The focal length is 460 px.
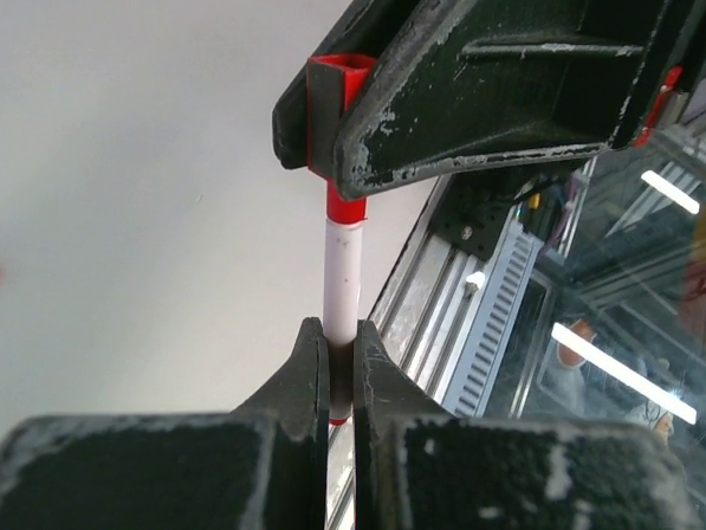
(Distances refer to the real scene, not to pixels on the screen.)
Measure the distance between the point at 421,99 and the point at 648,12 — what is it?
2.37 inches

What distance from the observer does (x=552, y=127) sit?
0.379 ft

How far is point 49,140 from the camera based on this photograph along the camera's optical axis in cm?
36.7

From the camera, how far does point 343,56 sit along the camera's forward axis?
9.3 centimetres

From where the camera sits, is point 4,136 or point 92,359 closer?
point 92,359

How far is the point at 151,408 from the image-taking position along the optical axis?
323mm

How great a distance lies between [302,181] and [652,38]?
34.7 cm

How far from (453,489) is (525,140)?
0.312 feet

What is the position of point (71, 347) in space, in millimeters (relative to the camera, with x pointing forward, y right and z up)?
(320, -200, -58)

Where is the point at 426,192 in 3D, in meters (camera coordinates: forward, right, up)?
(0.471, 0.075, 0.074)

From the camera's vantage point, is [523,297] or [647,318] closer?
[523,297]

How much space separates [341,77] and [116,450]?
0.239 feet

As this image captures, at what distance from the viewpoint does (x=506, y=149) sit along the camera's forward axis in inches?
4.20

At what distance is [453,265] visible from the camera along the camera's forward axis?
448mm

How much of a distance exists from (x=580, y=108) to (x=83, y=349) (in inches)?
13.35

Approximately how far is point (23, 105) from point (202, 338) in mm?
243

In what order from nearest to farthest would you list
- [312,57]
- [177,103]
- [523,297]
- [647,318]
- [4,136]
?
1. [312,57]
2. [4,136]
3. [177,103]
4. [523,297]
5. [647,318]

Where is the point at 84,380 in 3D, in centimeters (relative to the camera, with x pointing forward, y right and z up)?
(31.6, -18.8, -8.1)

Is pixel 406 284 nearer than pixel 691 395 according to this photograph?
Yes

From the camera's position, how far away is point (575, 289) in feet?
1.605

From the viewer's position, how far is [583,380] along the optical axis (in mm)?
450

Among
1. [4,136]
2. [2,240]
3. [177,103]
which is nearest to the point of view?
[2,240]

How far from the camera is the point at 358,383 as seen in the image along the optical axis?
3.95 inches
